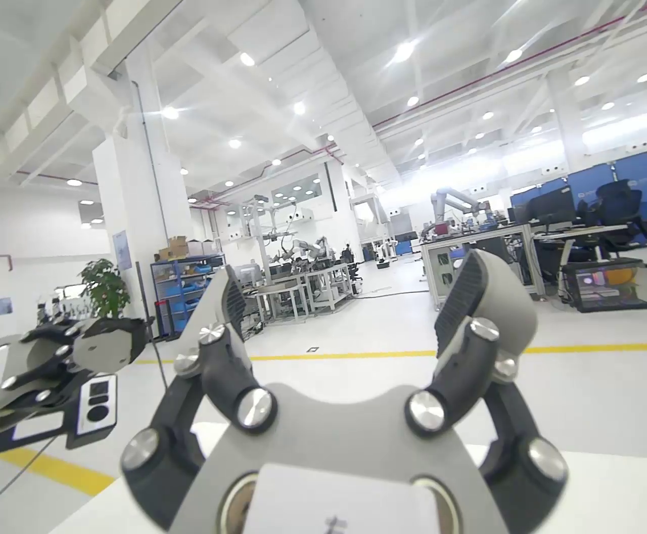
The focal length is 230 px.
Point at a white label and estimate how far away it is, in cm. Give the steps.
Pixel: (293, 499)
Edge pixels: (252, 498), (434, 498)
Apparent span = 434 - 252 = 182 px
Actual span ~ 3.4 cm
Distance from the camera = focal length * actual span / apparent span = 230 * 3.4 / 182 = 4.3 cm
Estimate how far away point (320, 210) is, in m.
6.575
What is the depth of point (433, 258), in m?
3.011
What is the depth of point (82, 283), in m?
4.132
